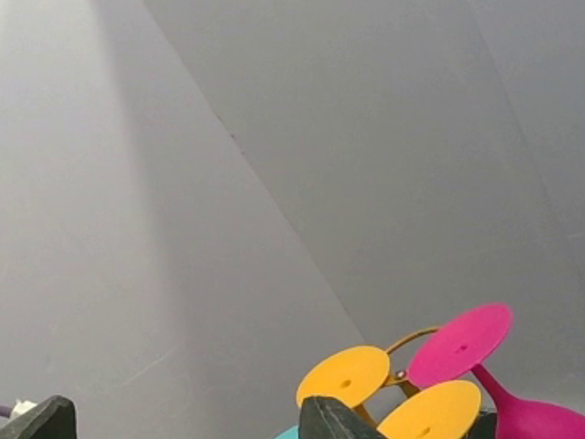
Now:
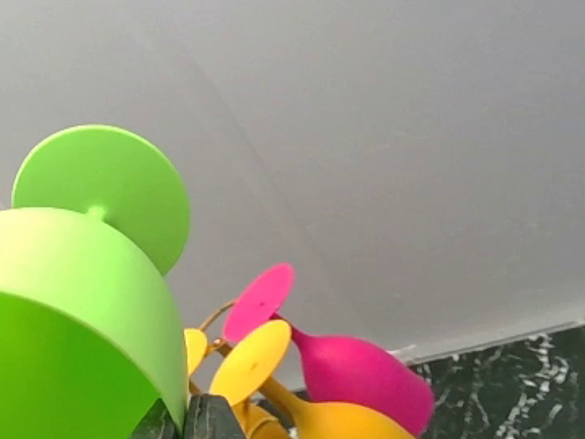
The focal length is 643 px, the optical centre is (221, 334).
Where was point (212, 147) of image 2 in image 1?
[472, 124]
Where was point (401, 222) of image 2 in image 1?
out of view
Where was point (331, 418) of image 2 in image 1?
out of view
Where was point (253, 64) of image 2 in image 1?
[545, 30]
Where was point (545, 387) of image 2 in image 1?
out of view
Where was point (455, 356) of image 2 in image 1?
out of view
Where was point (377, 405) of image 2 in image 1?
out of view
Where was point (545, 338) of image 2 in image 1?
out of view
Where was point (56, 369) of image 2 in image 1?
out of view
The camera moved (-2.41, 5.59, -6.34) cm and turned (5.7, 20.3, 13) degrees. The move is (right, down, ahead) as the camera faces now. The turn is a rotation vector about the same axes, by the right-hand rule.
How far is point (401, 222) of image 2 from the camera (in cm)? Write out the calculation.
Match in image 1: out of view, so can't triangulate
Depth ≈ 77.9 cm
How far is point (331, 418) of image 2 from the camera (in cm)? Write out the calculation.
Match in image 1: out of view, so can't triangulate
Depth ≈ 44.3 cm
